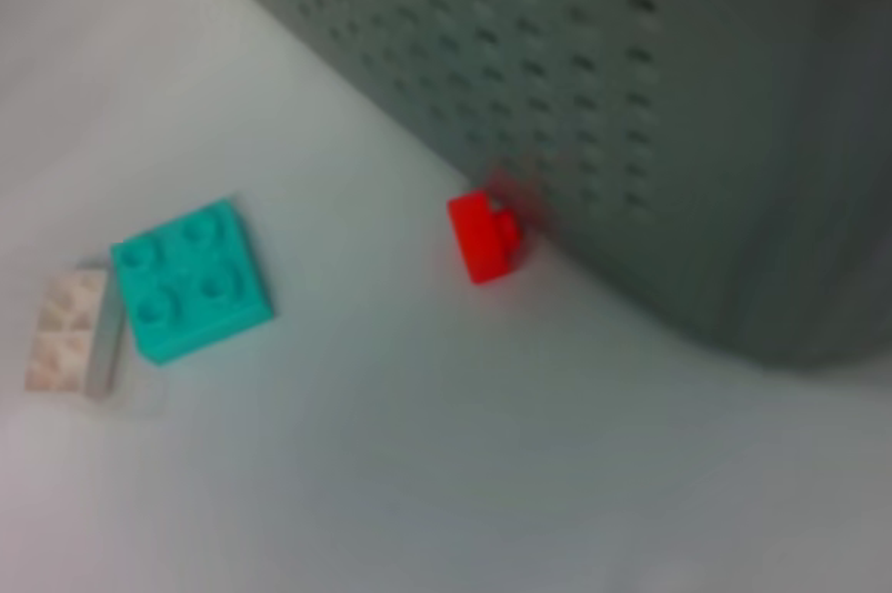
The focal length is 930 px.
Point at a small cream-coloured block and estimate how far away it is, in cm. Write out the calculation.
Pixel: (79, 324)
Edges: (65, 391), (90, 269)
Size in pixels = √((90 - 65)² + (391 - 269)²) = 125 px
Real size ≈ 3.1 cm
Distance from the camera = focal length × real size / size in pixels = 930 × 3.1 / 125 = 23.1 cm
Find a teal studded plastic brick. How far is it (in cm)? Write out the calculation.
Pixel: (188, 274)
Edges: (127, 308), (253, 258)
Size in pixels = √((253 - 127)² + (308 - 258)²) = 136 px
Real size ≈ 3.2 cm
Distance from the camera = focal length × real size / size in pixels = 930 × 3.2 / 136 = 21.9 cm
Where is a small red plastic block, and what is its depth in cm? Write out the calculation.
Pixel: (489, 232)
Edges: (475, 193), (502, 274)
Size in pixels = √((502 - 475)² + (274 - 193)²) = 85 px
Real size ≈ 2.0 cm
Distance from the camera = focal length × real size / size in pixels = 930 × 2.0 / 85 = 21.9 cm
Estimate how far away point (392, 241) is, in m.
0.23
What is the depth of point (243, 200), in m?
0.24
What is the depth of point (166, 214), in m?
0.24
